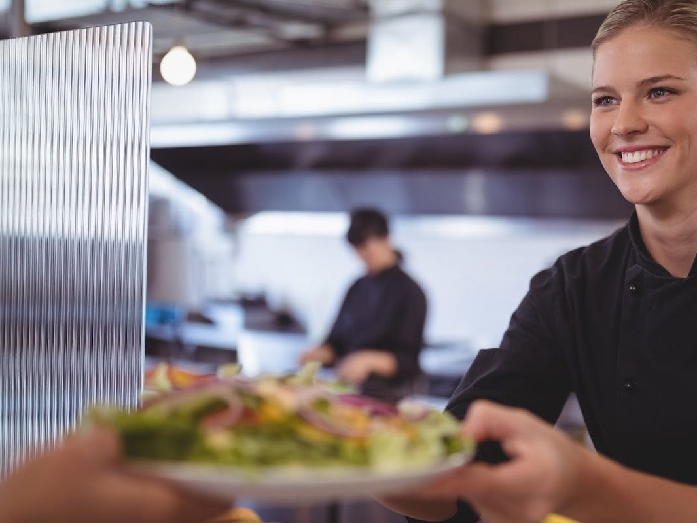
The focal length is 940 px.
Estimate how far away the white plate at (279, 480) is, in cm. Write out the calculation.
Edges: (136, 469), (468, 460)
Real size ≈ 29.6 cm
Size in pixels = √((468 - 136)² + (469 - 460)²) = 332 px
Depth = focal length × real size / size in pixels = 940 × 29.6 / 332 = 83.8 cm
